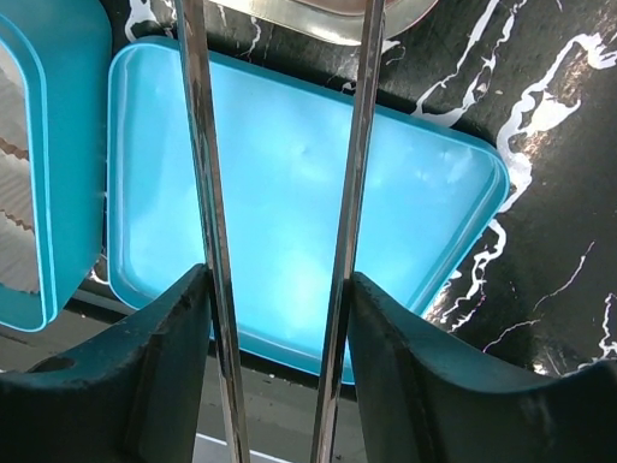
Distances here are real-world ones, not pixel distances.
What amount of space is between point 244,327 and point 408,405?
250 millimetres

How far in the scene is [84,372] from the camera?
0.068 m

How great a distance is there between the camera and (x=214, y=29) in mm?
196

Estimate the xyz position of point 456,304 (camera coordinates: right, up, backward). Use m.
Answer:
(0.085, -0.042, -0.277)

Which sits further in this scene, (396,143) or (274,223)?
(274,223)

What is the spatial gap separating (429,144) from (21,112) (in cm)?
19.5

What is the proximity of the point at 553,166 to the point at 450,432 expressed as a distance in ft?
0.614

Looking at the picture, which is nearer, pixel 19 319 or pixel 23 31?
pixel 23 31

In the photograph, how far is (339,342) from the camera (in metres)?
0.138

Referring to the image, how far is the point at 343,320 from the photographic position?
0.138 metres

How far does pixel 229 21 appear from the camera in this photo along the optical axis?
19.3 cm

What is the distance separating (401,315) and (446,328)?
0.663ft

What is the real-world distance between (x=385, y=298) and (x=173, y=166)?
6.39 inches

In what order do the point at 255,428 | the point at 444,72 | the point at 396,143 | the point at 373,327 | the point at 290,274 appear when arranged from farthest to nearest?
the point at 255,428 > the point at 290,274 > the point at 396,143 > the point at 444,72 > the point at 373,327

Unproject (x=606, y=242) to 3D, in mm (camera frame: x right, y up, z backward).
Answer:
(144, -5, -234)

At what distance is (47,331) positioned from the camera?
14.28 inches

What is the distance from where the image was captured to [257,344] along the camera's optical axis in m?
0.320

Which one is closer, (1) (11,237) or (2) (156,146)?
(2) (156,146)

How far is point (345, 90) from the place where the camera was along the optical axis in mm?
205

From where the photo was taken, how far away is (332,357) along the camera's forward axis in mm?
138

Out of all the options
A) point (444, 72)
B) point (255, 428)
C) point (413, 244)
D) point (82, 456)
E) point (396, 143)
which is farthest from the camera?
point (255, 428)

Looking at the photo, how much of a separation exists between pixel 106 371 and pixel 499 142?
19.1 centimetres

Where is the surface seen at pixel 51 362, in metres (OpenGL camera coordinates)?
(-0.043, -0.022, -0.076)
